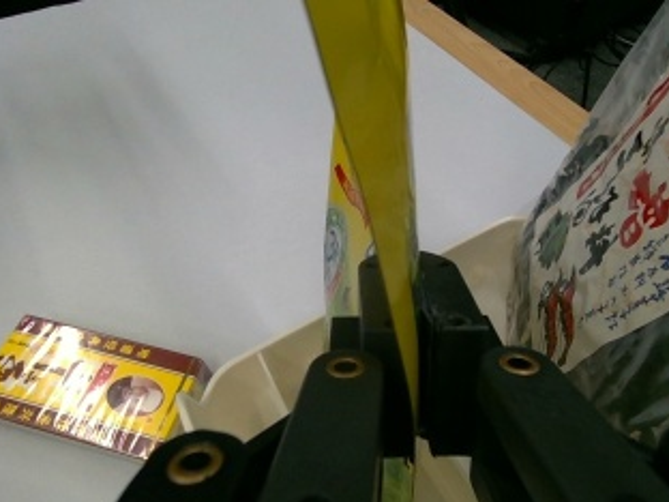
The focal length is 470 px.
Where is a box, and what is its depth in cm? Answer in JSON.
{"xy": [84, 385], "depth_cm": 26.0}
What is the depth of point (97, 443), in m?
0.242
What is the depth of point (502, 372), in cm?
6.9
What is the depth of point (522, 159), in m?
0.397
